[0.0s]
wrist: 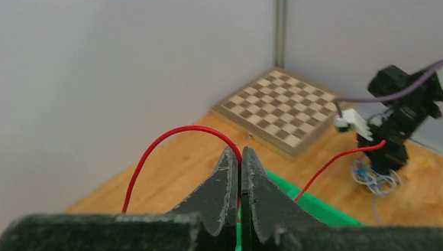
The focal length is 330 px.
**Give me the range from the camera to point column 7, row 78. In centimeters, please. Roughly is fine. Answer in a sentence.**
From the viewpoint of this photo, point column 7, row 78 is 55 cm away.

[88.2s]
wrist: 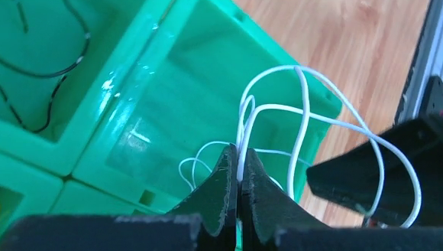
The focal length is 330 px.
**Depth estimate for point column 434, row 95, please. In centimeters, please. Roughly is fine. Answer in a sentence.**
From the look of it, point column 434, row 95 is 46 cm from the camera.

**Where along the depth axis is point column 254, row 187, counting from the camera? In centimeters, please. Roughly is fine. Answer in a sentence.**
Point column 254, row 187 sits 10 cm from the camera.

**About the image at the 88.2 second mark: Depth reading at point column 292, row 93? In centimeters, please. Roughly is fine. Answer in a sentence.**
The picture puts point column 292, row 93 at a depth of 24 cm.

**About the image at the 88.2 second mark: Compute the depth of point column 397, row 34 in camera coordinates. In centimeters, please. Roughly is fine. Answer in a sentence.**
The scene depth at point column 397, row 34 is 43 cm.

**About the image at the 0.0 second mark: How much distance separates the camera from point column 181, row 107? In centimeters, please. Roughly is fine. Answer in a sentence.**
The distance from the camera to point column 181, row 107 is 86 cm.

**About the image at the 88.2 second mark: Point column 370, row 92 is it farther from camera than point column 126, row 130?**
yes

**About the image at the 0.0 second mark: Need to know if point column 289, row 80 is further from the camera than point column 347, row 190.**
yes

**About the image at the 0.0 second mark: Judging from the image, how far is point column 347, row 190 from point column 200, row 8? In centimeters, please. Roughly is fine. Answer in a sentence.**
The Euclidean distance from point column 347, row 190 to point column 200, row 8 measures 53 cm.

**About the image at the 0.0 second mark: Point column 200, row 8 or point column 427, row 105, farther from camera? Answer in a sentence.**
Of the pair point column 200, row 8 and point column 427, row 105, the one farther out is point column 200, row 8.

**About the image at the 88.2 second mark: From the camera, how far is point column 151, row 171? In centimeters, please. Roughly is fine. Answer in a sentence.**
The picture puts point column 151, row 171 at a depth of 24 cm.

